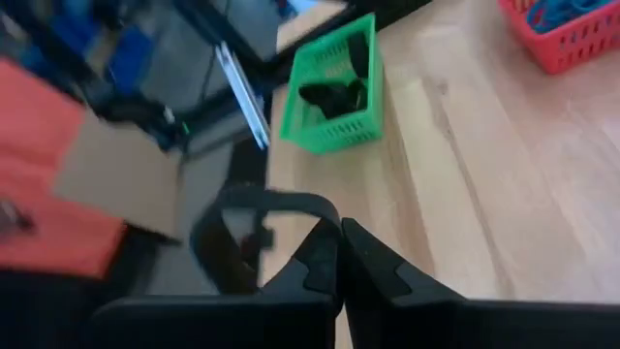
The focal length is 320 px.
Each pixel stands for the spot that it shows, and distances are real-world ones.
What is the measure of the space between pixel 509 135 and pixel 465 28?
156 mm

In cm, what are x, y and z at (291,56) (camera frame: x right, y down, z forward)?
(-3.1, -19.5, 50.6)

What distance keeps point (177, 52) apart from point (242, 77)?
369.9cm

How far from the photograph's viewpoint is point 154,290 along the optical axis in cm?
190.7

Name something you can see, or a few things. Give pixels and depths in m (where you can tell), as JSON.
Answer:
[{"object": "green basket", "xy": [334, 92], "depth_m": 0.362}, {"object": "black rubber band", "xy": [233, 228]}]

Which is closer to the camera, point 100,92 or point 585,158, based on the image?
point 585,158

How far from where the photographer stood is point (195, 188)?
220.2 centimetres

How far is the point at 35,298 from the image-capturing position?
1.58m

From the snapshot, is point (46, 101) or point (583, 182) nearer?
point (583, 182)

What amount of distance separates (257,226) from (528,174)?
28.4 centimetres

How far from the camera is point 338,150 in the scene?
0.38 meters

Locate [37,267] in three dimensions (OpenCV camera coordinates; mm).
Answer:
(-1368, 447, 1557)

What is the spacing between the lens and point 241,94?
1.525 feet

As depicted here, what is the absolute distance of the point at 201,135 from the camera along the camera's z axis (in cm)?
62.3

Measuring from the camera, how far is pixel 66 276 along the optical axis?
66.52 inches

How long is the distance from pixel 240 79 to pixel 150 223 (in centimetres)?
188.0

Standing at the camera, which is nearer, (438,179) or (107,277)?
(438,179)

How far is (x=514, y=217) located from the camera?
0.775ft
